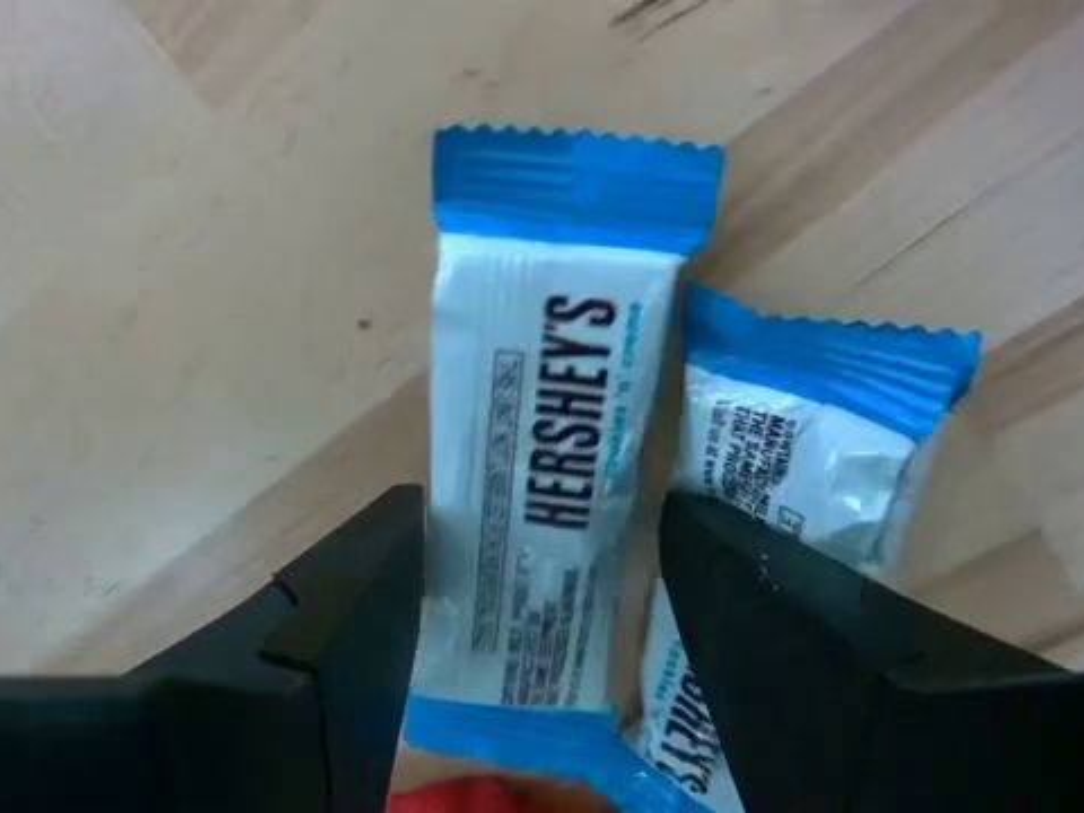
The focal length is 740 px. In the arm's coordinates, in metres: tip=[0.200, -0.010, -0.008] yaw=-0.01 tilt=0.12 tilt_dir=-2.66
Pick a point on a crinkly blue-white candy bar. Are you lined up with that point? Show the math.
Crinkly blue-white candy bar: pixel (545, 441)
Where the gripper would land: (566, 526)
Error right in the picture ≈ -0.004 m
Error up in the picture ≈ 0.019 m
Picture right, in the arm's axes = (cos(yaw), sin(yaw)) = (cos(-0.01), sin(-0.01)) = (1.000, -0.010)
Picture up, in the arm's axes = (-sin(yaw), cos(yaw)) = (0.010, 1.000)
Move = error right · picture right + error up · picture up = -0.004 · (1.000, -0.010) + 0.019 · (0.010, 1.000) = (-0.004, 0.019) m
Goal = tip + move = (0.200, -0.010) + (-0.004, 0.019) = (0.196, 0.009) m
Length of the move = √((-0.004)² + 0.019²) = 0.019 m
Lined up (within 0.02 m)? 0.019 < 0.02, so yes
